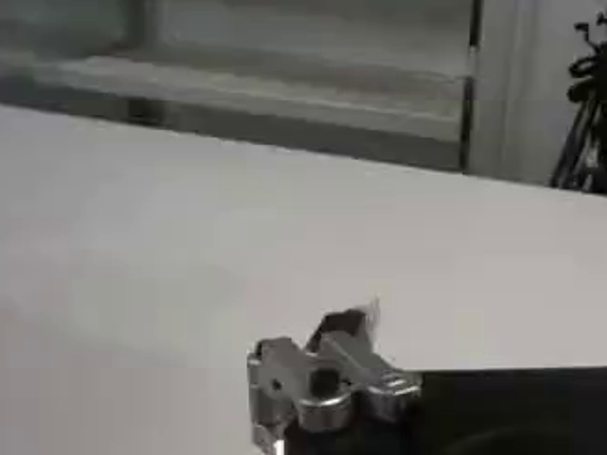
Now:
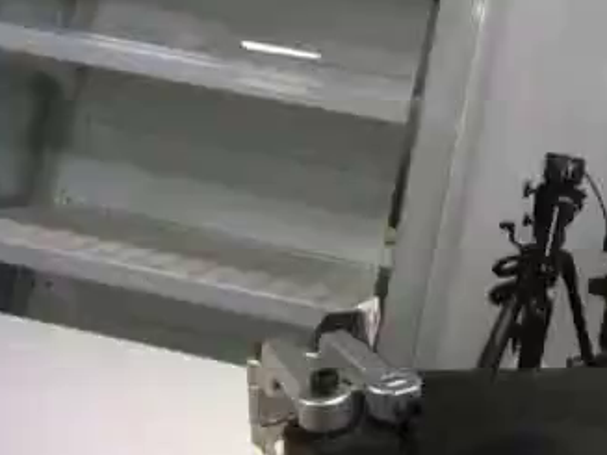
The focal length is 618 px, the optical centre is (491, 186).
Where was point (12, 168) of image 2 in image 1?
[117, 12]
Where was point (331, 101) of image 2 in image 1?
out of view
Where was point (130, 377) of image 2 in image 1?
[282, 173]
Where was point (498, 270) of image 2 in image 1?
[574, 70]
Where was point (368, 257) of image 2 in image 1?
[452, 68]
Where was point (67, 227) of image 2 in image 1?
[181, 63]
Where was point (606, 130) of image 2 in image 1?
out of view
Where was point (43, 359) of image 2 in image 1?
[213, 163]
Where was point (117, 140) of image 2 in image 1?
out of view
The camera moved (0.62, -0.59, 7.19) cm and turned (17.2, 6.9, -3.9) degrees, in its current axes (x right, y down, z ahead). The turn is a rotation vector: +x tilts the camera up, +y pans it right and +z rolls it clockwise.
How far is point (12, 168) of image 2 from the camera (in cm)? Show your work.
Match in image 1: (117, 12)
Lens distortion: too large to triangulate
Depth ≈ 136.4 cm
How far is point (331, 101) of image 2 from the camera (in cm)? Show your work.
Match in image 1: out of view, so can't triangulate
Depth ≈ 103.7 cm
